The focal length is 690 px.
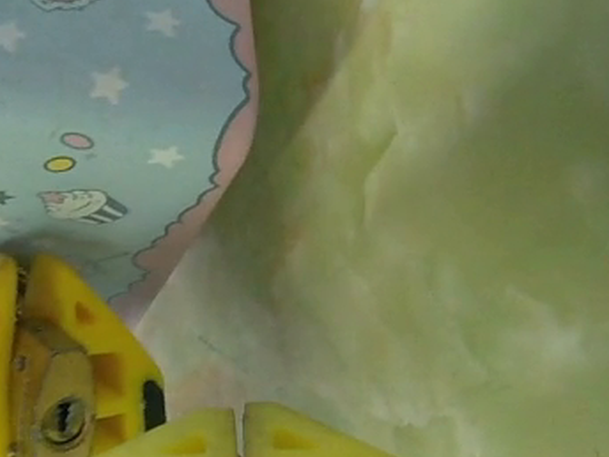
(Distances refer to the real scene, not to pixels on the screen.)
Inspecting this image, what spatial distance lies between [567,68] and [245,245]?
0.13 metres

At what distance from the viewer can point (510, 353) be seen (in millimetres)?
137

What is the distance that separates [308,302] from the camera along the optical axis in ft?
0.65

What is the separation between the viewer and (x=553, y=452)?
0.13 meters

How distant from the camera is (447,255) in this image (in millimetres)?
146

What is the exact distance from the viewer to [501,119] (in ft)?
0.41

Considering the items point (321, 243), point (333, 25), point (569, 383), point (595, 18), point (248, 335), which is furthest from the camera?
point (248, 335)

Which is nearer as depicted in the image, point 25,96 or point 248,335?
point 25,96

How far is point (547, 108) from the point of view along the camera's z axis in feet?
0.39

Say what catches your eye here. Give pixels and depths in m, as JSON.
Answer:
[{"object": "blue cartoon tin", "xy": [78, 11], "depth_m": 0.126}, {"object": "padlock", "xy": [59, 404], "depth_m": 0.130}]

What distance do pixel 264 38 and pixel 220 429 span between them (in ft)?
0.43

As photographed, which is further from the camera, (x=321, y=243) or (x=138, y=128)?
(x=321, y=243)

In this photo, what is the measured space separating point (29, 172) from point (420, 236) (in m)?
0.08

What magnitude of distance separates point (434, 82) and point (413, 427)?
8.1 centimetres

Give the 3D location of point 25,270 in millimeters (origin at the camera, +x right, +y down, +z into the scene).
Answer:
(-68, 10, 162)

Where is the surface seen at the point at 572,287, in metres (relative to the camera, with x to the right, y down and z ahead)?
(0.044, 0.010, 0.121)

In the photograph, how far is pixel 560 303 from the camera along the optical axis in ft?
0.41

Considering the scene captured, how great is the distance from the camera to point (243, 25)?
0.14 m
